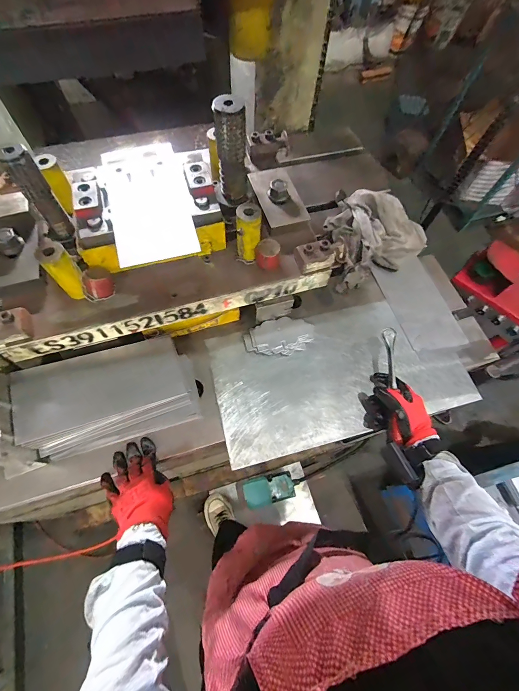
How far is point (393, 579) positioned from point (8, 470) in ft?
1.954

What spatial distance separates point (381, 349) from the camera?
665mm

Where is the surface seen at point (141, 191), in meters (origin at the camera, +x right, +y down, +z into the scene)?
(-0.198, -0.259, 0.533)

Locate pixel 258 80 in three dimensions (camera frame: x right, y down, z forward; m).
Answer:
(-0.003, -0.679, 0.815)

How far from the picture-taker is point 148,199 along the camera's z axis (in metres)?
0.528

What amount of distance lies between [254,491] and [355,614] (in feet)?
3.472

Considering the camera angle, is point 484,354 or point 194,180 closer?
point 194,180

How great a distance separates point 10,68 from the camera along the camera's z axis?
30.5 centimetres

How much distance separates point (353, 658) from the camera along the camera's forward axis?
0.646 ft

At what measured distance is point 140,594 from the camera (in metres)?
0.368

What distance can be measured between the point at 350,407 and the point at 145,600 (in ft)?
1.405

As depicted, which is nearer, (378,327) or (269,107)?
(378,327)

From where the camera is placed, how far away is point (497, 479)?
90.1 centimetres

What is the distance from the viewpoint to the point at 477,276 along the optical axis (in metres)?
1.114

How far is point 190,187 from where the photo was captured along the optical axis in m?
0.530

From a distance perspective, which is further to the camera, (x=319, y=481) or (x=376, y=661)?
(x=319, y=481)

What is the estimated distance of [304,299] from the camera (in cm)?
69.2

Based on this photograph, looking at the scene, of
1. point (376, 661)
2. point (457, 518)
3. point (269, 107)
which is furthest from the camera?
point (269, 107)

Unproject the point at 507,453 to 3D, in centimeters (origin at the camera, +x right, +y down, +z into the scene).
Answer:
(126.5, 55.2, 162.3)

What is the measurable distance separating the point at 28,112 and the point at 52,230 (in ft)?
4.876

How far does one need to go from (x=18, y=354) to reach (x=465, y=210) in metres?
2.810

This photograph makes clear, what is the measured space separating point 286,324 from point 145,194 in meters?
0.343

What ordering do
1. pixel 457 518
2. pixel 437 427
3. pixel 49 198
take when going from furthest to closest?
pixel 437 427 > pixel 49 198 > pixel 457 518
